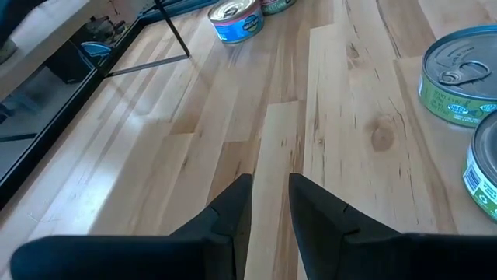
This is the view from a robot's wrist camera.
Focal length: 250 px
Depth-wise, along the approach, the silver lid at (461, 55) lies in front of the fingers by 11.4 centimeters.
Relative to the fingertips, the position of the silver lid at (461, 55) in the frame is higher.
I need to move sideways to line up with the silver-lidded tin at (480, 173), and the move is 12.4 centimeters right.
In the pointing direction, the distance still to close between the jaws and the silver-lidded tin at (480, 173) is 3.4 centimeters.
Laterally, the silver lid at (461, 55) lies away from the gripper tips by 15.8 centimeters right.
